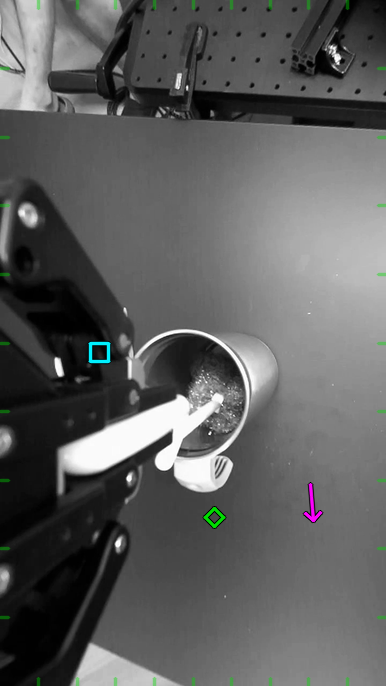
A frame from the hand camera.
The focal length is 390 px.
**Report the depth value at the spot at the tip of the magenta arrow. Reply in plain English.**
I'd say 17.6 inches.

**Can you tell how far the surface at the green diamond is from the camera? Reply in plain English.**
I'd say 18.8 inches.

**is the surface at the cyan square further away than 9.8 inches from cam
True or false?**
false

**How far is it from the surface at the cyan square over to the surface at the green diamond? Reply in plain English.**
Somewhere around 16.5 inches.

